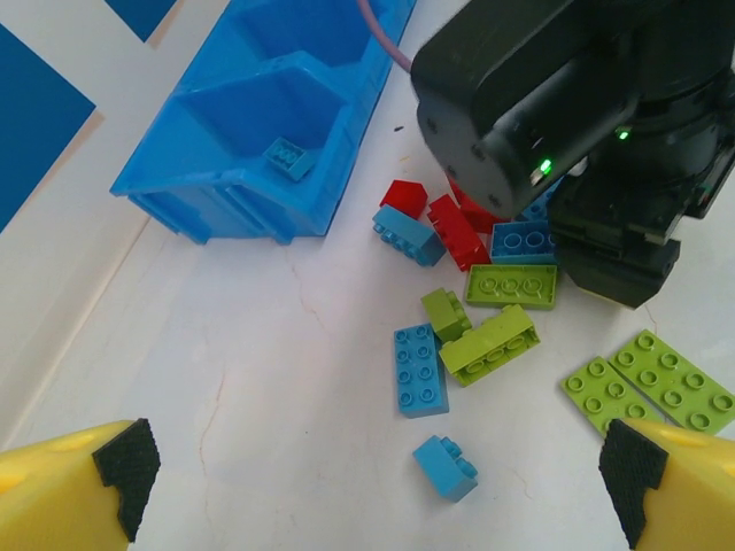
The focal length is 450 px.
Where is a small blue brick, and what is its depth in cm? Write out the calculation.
Pixel: (446, 468)
Endpoints: (426, 442), (466, 493)
Apparent span = √((466 − 426)² + (493 − 442)²) = 65 px
Actual span ≈ 4.0 cm
Distance = focal length × actual span ÷ apparent span = 450 × 4.0 ÷ 65 = 27.7 cm
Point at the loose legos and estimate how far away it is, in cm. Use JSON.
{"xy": [482, 276], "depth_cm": 34.9}
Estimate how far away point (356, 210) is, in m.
0.463
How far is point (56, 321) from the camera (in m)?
0.585
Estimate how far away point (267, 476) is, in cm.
35.8
